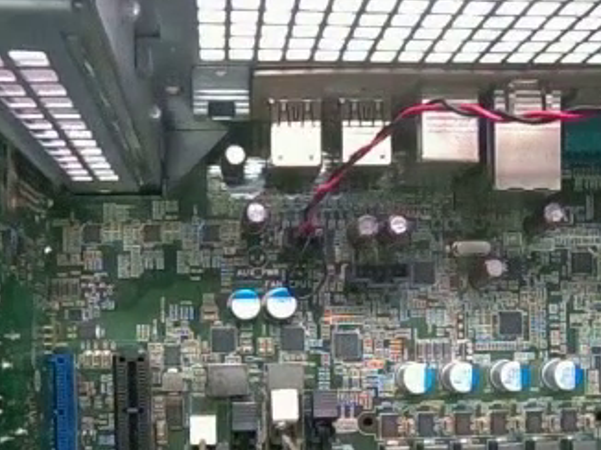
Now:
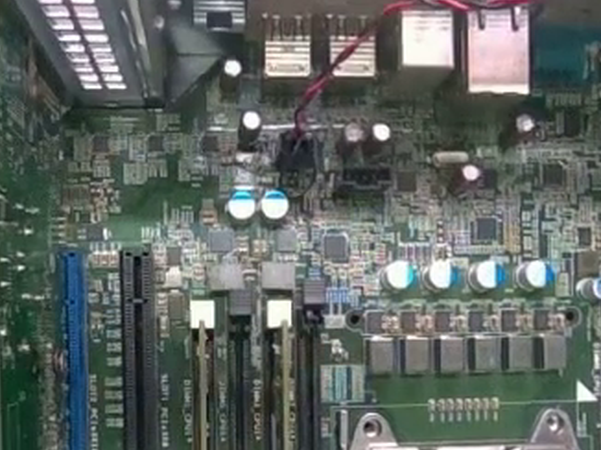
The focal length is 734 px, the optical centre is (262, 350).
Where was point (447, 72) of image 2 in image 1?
[470, 165]
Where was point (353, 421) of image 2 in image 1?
out of view
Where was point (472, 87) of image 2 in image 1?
[499, 184]
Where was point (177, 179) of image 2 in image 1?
[176, 272]
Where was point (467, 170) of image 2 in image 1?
[490, 264]
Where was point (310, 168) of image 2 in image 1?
[320, 260]
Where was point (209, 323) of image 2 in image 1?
[210, 439]
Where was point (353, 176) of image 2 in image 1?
[366, 272]
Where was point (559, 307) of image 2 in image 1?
[588, 406]
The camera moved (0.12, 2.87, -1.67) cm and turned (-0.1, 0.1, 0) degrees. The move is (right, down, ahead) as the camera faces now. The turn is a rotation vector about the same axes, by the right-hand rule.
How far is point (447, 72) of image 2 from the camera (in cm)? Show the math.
Same point in image 1: (470, 165)
Lens distortion: small
With the camera's turn undone = (470, 165) rotated by (0.1, -0.1, 0) degrees = (469, 164)
Parallax in y = 164 - 72 = 92 px
Pixels from centre = 164 - 350 = -186 px
Depth = (focal length * move down - pixels from centre * move ahead) / parallax = (734 * 2.87 - (-186) * (-1.67)) / 92 = (2106.58 - 310.62) / 92 = 1795.96 / 92 = 19.5 cm
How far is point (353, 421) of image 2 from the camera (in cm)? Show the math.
Same point in image 1: out of view, so can't triangulate
Depth by eye: about 21.7 cm
